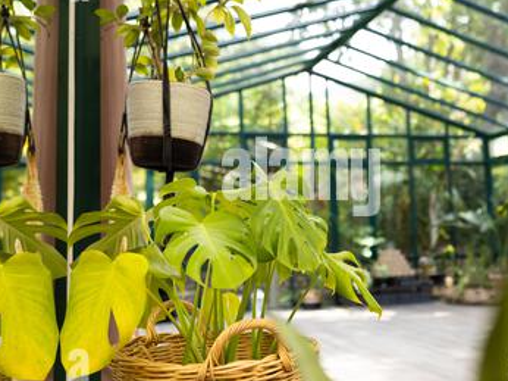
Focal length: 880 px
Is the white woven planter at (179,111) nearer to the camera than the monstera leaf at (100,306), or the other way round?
the monstera leaf
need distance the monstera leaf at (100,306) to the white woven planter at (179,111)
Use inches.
28.2 in
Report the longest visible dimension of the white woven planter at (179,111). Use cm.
20.6 cm
